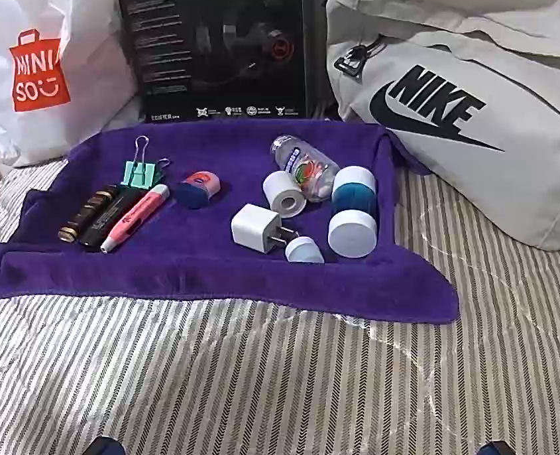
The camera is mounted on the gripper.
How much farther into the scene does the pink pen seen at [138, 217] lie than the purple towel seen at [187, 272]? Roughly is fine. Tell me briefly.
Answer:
Looks like 82mm.
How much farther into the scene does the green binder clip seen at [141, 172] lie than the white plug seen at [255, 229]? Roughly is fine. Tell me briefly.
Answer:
Looks like 98mm.
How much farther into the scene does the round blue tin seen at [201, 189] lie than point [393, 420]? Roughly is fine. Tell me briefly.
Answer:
Looks like 149mm.
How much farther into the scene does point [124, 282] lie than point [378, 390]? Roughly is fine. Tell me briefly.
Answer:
Looks like 62mm.
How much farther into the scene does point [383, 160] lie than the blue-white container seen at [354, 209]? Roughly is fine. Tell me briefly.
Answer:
Looks like 55mm.
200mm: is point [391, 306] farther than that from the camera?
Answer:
yes
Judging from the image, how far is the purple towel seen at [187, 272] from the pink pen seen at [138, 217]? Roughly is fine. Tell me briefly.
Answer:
About 113mm.
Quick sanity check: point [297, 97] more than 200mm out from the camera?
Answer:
yes
